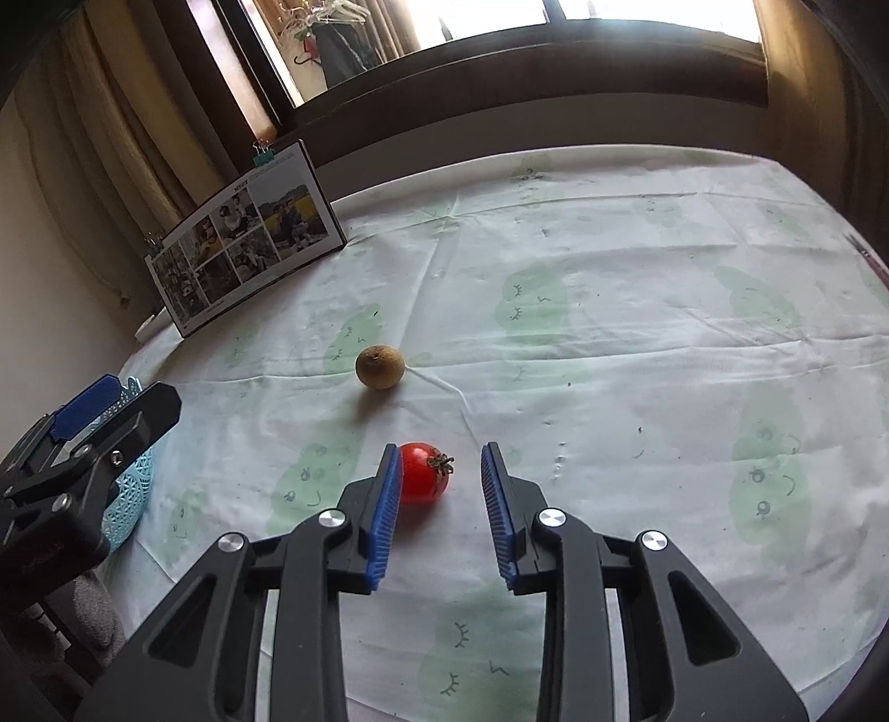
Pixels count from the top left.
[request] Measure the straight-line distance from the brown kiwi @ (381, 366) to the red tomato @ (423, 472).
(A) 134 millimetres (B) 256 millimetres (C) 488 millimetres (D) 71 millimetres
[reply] D
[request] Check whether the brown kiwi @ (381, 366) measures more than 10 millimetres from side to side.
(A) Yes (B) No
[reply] A
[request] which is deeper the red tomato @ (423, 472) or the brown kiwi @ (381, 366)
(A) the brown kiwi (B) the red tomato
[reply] A
